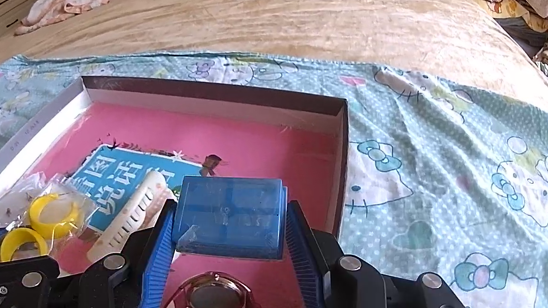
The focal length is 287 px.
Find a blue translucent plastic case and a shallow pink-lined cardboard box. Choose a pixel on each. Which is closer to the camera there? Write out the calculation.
Blue translucent plastic case: pixel (229, 220), depth ≈ 10.3 cm
Shallow pink-lined cardboard box: pixel (341, 167), depth ≈ 17.4 cm
Depths: 10.3 < 17.4
Closer: blue translucent plastic case
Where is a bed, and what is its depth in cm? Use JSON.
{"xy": [281, 3], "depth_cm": 53.7}
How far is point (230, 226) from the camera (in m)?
0.10
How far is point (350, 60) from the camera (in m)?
0.34
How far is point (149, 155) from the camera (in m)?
0.24
